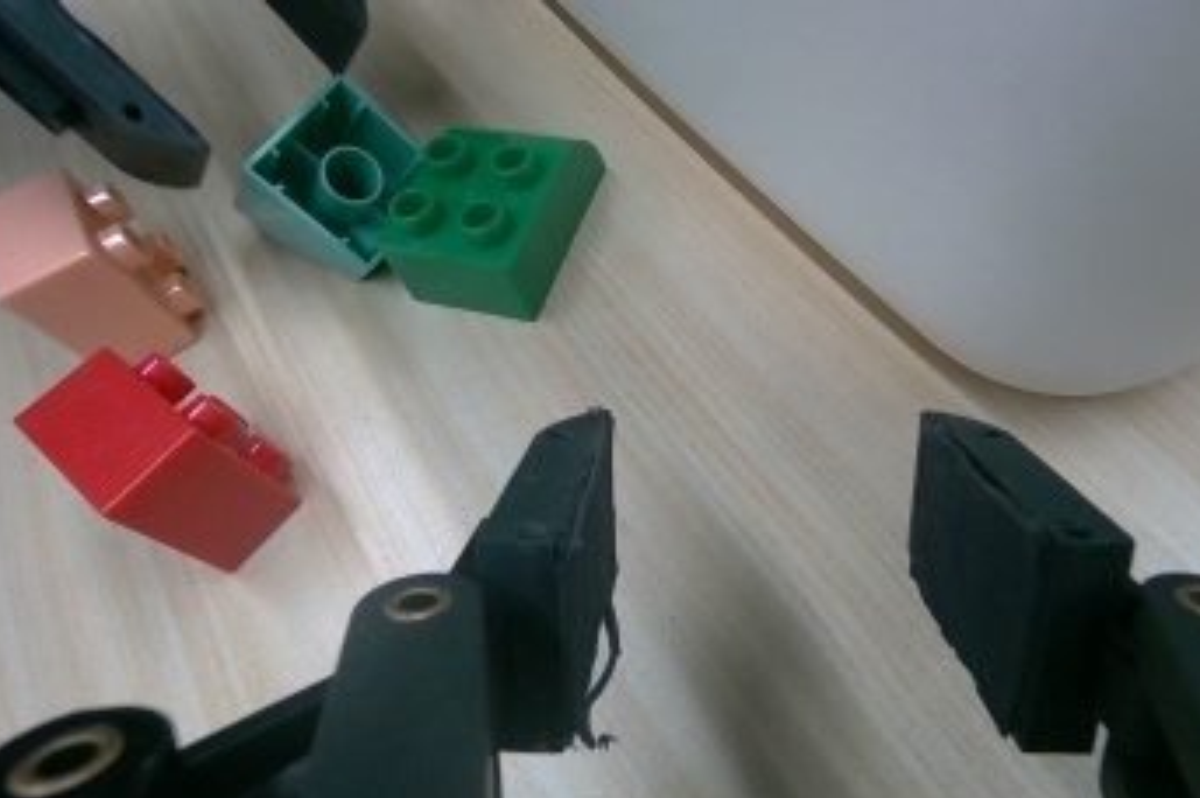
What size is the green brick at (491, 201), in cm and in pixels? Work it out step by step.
Actual size: about 4.0 cm
Edges: (445, 303), (522, 135)
Apparent size = sqrt((522 - 445)^2 + (303 - 135)^2) = 185 px
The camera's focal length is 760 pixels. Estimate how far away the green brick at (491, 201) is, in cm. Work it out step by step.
Depth = focal length * actual size / apparent size = 760 * 4.0 / 185 = 16.4 cm
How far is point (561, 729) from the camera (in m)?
0.072
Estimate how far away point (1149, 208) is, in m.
0.095
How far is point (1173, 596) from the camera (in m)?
0.066
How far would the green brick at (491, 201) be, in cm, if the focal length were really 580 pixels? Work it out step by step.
Depth = focal length * actual size / apparent size = 580 * 4.0 / 185 = 12.5 cm
